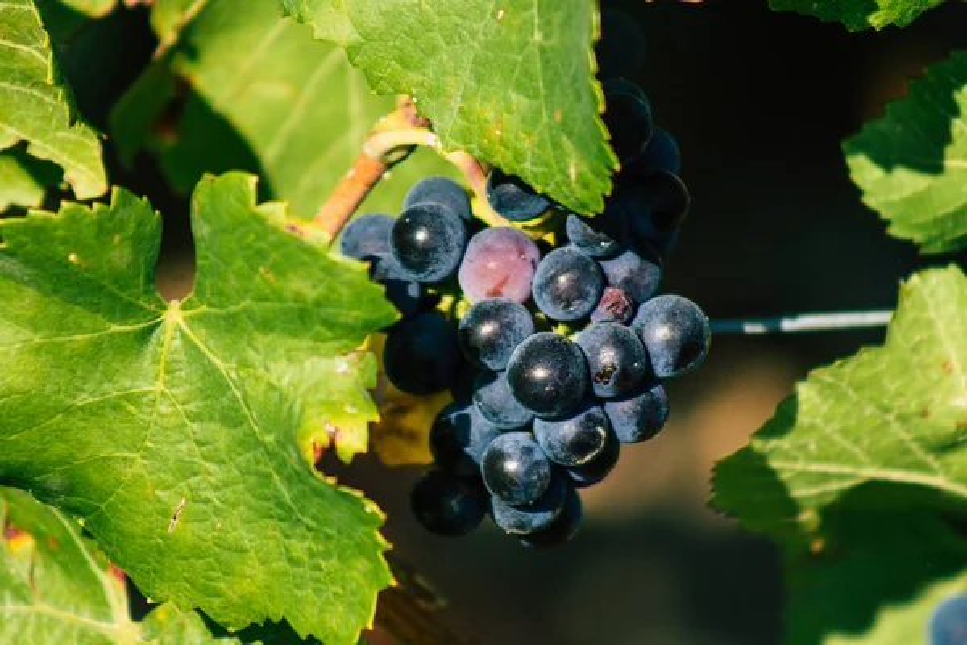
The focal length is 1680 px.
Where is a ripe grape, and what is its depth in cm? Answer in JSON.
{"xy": [548, 374], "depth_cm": 29.2}
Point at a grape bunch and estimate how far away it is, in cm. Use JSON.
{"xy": [537, 331], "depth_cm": 31.1}
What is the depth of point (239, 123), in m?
0.399
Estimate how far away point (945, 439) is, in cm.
34.6
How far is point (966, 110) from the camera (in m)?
0.337
